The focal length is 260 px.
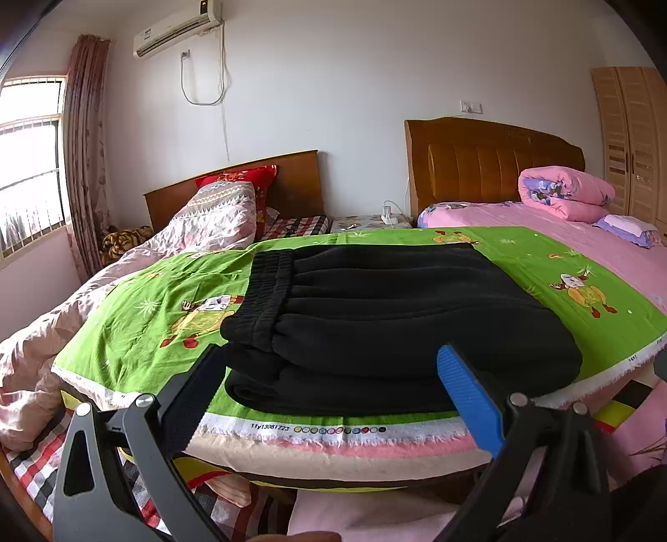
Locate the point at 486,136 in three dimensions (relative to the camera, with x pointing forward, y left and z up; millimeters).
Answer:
(1329, -1045, 931)

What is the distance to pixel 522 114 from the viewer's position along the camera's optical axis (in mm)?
1285

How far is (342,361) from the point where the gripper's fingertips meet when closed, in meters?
0.026

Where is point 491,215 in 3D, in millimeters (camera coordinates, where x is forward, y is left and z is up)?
(1109, -814, 301)

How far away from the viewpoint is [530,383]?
0.422 ft

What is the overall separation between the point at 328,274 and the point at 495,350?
158 millimetres

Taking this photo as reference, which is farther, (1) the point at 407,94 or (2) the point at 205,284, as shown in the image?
(1) the point at 407,94

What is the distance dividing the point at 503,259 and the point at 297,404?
0.437 m

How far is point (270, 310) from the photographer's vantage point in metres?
0.181

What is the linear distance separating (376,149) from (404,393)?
5.503 feet

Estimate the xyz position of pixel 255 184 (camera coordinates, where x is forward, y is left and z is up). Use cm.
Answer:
(145.2, 46.5, 54.6)

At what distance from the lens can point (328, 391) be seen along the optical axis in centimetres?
15.7

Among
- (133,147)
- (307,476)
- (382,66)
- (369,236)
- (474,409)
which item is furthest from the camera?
(133,147)

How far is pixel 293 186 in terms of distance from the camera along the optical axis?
164.0cm

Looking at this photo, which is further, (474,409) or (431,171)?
(431,171)

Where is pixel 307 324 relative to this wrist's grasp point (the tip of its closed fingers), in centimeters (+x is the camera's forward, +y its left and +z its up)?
(3.1, 1.5, 0.3)

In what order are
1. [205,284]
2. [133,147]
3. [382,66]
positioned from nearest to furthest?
1. [205,284]
2. [382,66]
3. [133,147]

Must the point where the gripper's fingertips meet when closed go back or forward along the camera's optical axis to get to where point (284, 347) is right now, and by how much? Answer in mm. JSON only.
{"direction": "forward", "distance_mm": 24}

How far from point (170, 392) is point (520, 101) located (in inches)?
93.59

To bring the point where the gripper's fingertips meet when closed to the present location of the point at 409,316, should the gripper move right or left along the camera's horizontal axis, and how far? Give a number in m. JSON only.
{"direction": "right", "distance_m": 0.053}

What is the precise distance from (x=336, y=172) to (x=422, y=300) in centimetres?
159.1

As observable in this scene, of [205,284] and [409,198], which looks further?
[409,198]

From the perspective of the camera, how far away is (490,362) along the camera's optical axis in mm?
135

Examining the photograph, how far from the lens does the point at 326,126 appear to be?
4.915 ft

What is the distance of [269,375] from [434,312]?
123 mm

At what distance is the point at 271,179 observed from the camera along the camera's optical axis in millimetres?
1566

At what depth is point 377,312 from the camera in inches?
7.28
